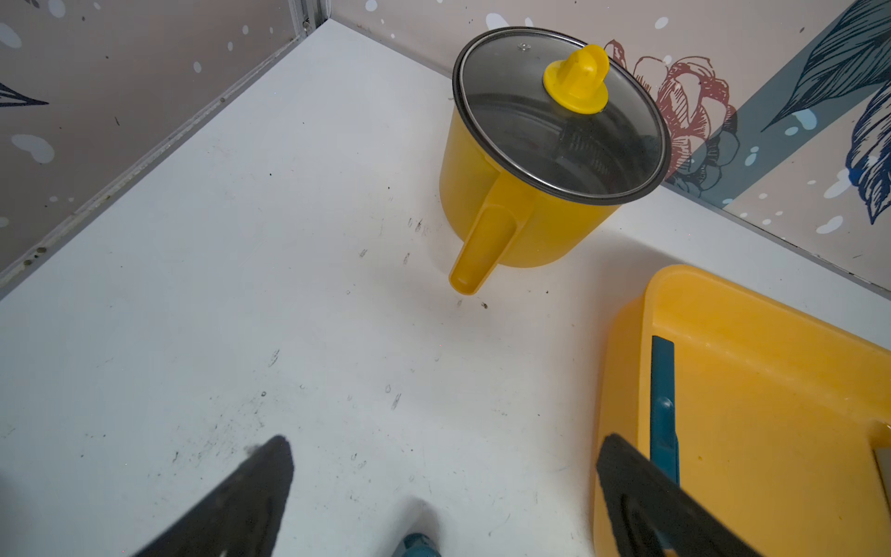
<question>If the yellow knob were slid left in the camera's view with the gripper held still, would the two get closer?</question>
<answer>yes</answer>
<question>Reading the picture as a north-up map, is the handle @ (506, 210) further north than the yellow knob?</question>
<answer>no</answer>
